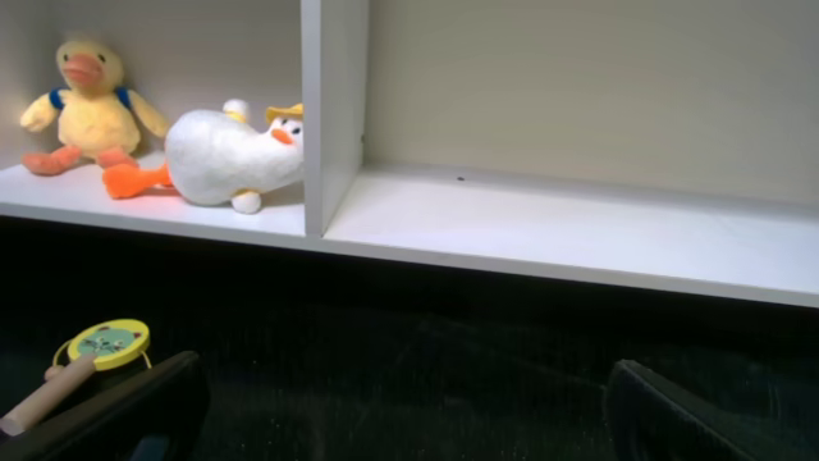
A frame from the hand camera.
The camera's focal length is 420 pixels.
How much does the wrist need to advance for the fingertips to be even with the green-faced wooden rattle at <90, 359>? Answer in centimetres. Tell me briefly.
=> 10.6 cm more.
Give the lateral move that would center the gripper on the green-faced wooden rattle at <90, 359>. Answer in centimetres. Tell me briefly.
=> For the green-faced wooden rattle at <90, 359>: 22.5 cm left.
